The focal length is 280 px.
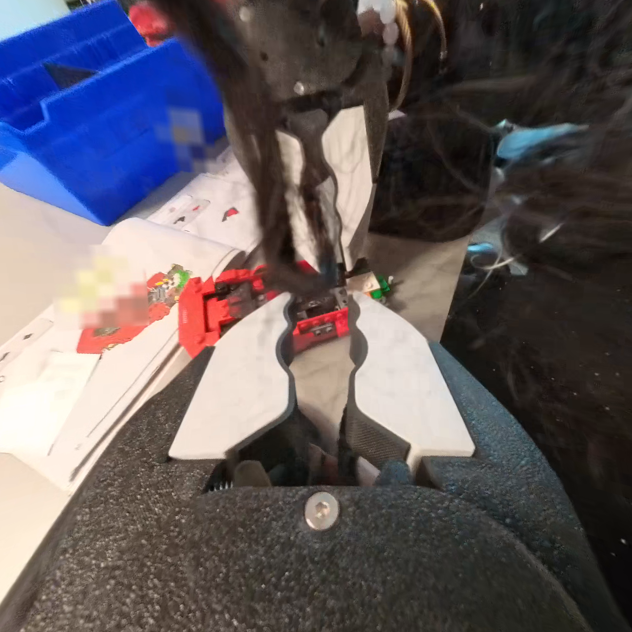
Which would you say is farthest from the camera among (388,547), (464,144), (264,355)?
(464,144)

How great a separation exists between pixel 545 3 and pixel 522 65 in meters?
0.031

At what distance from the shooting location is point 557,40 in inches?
7.34

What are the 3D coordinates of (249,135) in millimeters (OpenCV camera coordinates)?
(-38, -102, 160)

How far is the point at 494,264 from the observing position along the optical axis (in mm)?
215

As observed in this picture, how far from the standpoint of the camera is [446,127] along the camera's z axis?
28.7cm

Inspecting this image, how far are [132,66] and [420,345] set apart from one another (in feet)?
1.121

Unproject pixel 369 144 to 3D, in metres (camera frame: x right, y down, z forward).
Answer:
(0.031, -0.098, 0.160)

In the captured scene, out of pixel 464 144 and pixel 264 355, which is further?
pixel 464 144

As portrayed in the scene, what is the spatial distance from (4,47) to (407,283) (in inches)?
19.94

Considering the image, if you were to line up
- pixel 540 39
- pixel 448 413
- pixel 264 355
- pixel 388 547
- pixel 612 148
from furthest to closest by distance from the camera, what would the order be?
pixel 540 39 → pixel 612 148 → pixel 264 355 → pixel 448 413 → pixel 388 547

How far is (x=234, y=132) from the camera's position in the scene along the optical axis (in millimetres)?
161

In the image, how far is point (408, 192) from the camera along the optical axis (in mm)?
248

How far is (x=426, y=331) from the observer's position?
19.5cm

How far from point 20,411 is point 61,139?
20.8 centimetres

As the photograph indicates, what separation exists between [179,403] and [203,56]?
115mm

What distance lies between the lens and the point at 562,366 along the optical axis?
0.159 metres

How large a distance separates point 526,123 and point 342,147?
0.201 meters

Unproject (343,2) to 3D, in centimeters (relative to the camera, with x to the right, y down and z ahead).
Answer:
(1.4, -15.6, 14.0)

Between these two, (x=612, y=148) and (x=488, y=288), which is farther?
(x=488, y=288)

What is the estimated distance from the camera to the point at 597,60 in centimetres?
17.7

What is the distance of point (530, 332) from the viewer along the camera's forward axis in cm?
17.8

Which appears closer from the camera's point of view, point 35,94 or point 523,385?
point 523,385
